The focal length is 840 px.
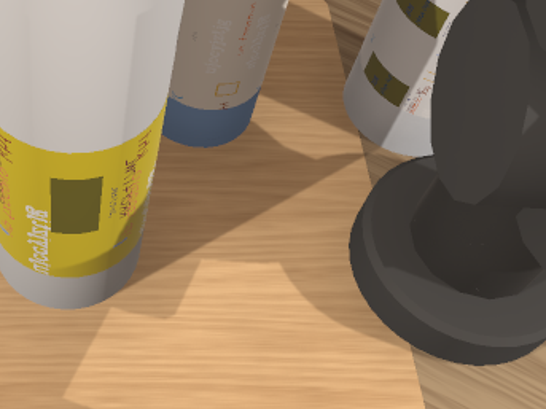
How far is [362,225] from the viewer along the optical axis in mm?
514

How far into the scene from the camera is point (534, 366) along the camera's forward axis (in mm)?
524

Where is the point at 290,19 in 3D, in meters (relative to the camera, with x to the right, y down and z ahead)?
(0.012, -0.138, 0.638)

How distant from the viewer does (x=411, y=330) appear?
1.636 feet

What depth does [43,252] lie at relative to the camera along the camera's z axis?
0.42 meters

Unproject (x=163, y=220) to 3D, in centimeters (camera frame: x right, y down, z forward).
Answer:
(-6.8, 1.0, 52.1)

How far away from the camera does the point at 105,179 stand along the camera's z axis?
37.2 cm

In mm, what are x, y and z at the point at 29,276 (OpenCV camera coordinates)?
(-132, 40, 447)

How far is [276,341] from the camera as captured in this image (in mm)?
495

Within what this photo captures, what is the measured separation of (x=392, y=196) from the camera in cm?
52.4

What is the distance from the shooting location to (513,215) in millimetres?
436

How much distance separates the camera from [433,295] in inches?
19.42
